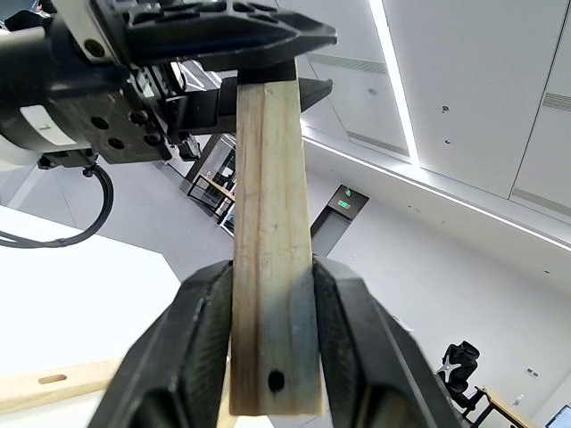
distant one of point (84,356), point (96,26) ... point (84,356)
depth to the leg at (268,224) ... 10.1 centimetres
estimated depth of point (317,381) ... 8.1 centimetres
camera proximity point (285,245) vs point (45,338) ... point (285,245)
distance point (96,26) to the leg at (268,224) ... 10.9 centimetres
